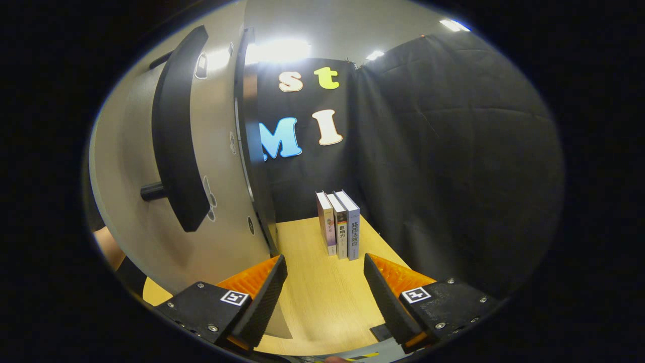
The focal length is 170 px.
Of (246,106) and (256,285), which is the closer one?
(256,285)

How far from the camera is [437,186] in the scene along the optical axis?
640 millimetres

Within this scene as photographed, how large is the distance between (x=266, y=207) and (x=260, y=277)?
38.6 cm

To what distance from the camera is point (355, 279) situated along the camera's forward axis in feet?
1.31

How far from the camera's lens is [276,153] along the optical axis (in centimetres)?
94.8

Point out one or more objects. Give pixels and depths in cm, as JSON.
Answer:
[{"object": "cabinet door", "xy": [201, 151], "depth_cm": 13.8}, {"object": "desk", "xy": [322, 292], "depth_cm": 36.1}]

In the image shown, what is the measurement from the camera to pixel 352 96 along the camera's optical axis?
104.4 centimetres

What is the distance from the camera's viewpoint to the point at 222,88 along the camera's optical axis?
190 mm

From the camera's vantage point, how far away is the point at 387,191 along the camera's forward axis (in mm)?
882

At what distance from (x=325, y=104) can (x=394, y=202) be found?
87.3cm

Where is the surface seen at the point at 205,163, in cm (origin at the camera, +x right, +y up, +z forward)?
(-13.7, 2.9, 14.8)

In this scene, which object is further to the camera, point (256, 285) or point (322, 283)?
point (322, 283)

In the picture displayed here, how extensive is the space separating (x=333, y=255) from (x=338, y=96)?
116.2 centimetres

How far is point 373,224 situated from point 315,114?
91.7 cm

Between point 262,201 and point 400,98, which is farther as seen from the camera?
point 400,98

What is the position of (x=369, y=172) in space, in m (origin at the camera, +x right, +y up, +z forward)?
(0.285, 0.090, 0.974)

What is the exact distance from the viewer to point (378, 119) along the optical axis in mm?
894

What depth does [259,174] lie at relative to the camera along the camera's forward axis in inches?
17.48
